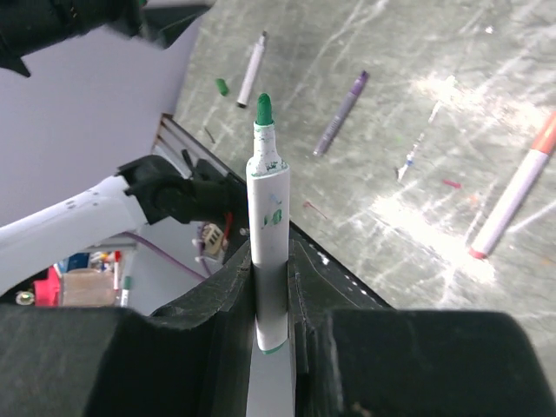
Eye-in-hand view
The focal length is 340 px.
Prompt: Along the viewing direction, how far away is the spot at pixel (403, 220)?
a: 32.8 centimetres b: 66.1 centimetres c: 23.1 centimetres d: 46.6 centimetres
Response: a

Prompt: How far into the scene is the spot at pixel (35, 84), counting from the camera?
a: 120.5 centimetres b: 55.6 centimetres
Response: b

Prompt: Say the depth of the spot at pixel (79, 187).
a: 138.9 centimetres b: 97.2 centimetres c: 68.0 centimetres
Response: c

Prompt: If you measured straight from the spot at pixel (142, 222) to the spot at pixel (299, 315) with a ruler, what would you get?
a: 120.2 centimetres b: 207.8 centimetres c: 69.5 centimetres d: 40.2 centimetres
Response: d

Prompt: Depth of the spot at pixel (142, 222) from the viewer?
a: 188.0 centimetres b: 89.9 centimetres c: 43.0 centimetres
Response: c

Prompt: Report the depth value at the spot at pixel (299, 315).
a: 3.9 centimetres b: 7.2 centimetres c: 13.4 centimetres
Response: b

